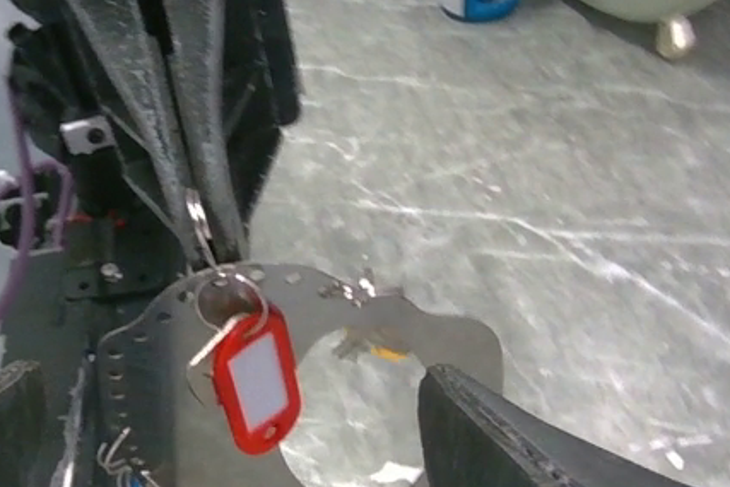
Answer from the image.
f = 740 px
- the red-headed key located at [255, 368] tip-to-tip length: 33 millimetres.
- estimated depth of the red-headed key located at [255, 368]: 176 millimetres.
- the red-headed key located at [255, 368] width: 20 millimetres.
